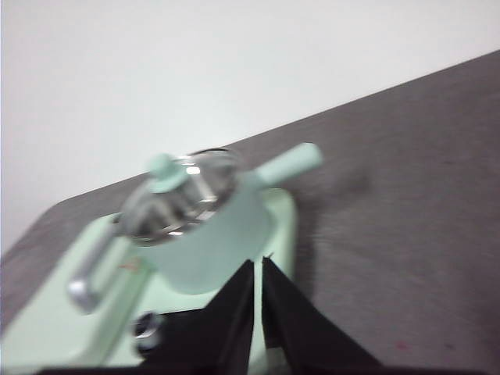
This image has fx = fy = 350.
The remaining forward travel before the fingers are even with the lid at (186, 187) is 25.6 cm.
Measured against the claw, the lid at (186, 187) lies left.
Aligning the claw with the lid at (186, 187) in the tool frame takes 7.7 cm to the left and 6.9 cm down.
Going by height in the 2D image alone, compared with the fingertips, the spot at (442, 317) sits lower.
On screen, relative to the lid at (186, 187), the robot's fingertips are lower.
